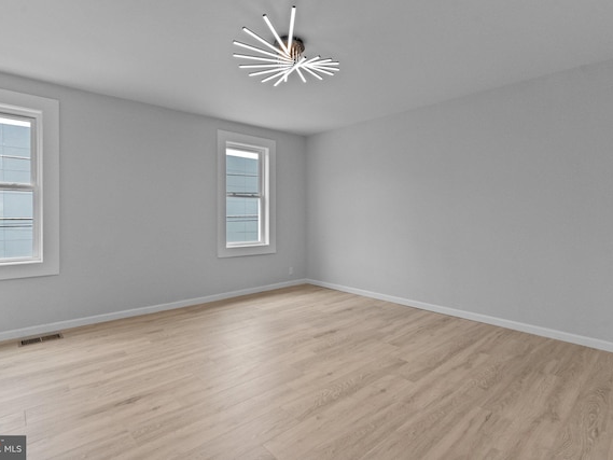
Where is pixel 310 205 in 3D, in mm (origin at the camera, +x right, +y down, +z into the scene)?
(70, -437, 5810)

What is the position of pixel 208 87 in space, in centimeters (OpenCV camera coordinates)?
(-107, -155, 357)

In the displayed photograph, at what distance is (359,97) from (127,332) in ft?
12.1

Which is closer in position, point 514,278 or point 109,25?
point 109,25

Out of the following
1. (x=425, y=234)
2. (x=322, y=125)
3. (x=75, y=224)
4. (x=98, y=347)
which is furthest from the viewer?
(x=322, y=125)

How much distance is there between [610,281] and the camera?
3080 millimetres

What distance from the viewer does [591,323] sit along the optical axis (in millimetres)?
3169

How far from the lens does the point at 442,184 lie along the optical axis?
13.7 ft

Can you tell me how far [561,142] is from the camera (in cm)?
330

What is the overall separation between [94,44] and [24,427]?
2757 millimetres

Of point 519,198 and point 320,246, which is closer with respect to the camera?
point 519,198

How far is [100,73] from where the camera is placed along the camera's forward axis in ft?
10.4

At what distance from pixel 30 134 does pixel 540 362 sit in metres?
5.25

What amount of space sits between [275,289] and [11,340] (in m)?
3.29

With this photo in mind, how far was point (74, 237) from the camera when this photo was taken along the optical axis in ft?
11.5

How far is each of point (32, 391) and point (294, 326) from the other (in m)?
2.23

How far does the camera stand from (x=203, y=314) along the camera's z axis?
4.02 m

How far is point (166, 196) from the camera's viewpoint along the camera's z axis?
4202 millimetres

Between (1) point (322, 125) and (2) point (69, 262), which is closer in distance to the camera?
(2) point (69, 262)

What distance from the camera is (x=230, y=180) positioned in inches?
195

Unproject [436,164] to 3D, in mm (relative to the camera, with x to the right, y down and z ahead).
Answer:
(1645, -832, 4223)

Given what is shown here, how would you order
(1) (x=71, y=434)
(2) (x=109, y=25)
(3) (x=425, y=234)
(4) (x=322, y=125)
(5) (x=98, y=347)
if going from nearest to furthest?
(1) (x=71, y=434) < (2) (x=109, y=25) < (5) (x=98, y=347) < (3) (x=425, y=234) < (4) (x=322, y=125)

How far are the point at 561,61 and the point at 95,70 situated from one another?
4359 millimetres
